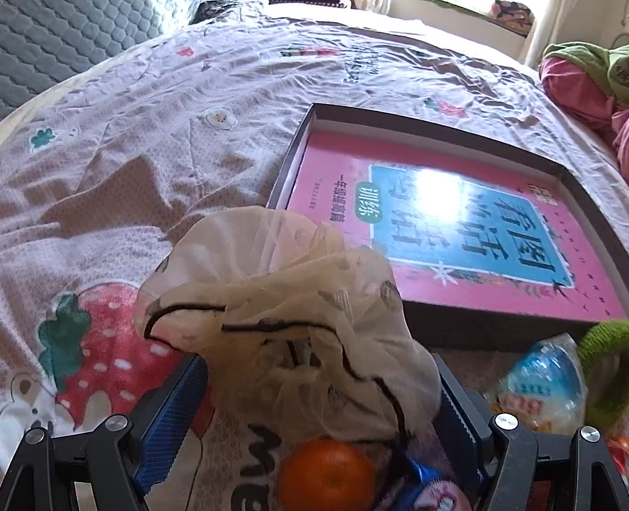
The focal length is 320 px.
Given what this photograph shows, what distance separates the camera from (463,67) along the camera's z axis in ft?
1.954

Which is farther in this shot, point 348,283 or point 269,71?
point 269,71

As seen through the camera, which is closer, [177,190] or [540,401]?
[540,401]

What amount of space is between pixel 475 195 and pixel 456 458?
0.774ft

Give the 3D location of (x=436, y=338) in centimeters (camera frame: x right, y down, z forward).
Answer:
(6.1, 4.1, 14.7)

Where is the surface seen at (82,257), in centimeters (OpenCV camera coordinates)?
(-14.8, -0.1, 16.5)

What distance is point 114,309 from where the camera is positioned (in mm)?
138

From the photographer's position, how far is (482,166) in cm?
29.3

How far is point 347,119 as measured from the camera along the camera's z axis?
295mm

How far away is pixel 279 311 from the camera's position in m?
0.088

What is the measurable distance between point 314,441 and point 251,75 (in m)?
0.437

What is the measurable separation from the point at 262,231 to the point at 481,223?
0.190 meters

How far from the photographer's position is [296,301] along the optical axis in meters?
0.088

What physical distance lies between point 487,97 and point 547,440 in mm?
620

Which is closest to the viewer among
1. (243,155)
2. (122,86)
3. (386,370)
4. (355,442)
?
(386,370)

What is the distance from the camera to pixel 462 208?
0.771 feet

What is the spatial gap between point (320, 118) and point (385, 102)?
0.141 metres

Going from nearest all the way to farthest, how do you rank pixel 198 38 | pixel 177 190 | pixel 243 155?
pixel 177 190 < pixel 243 155 < pixel 198 38

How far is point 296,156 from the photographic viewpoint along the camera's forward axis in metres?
0.243

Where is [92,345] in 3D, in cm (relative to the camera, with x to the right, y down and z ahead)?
(-11.2, 4.4, 12.8)

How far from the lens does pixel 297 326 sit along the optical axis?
0.285 ft

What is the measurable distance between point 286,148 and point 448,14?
9.225 ft

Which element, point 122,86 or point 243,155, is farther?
point 122,86
